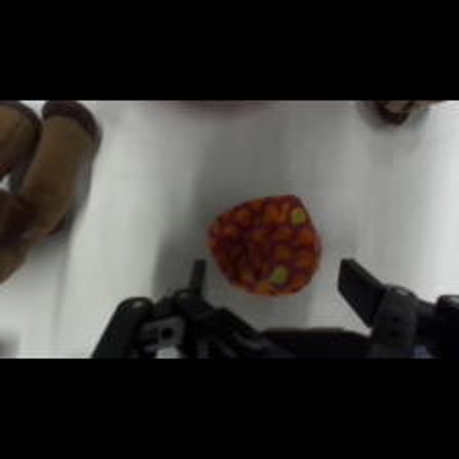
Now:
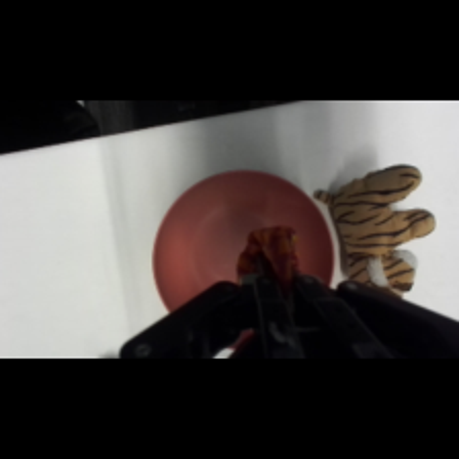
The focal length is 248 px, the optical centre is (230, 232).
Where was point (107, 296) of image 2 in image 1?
out of view
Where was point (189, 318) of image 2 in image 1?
on the gripper
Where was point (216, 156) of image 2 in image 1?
out of view
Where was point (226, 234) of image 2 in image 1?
out of view
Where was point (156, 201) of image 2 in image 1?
out of view
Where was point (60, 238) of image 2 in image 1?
out of view
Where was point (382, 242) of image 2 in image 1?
out of view
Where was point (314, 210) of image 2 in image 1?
out of view
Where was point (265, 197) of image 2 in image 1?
out of view
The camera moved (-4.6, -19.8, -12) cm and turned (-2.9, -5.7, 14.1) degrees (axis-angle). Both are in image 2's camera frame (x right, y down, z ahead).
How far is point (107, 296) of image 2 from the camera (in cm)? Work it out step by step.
In image 1: out of view, so can't triangulate
Depth ≈ 30.3 cm
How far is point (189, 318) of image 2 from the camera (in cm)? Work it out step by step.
In image 1: it moves with the camera, so can't triangulate
Depth ≈ 9.4 cm
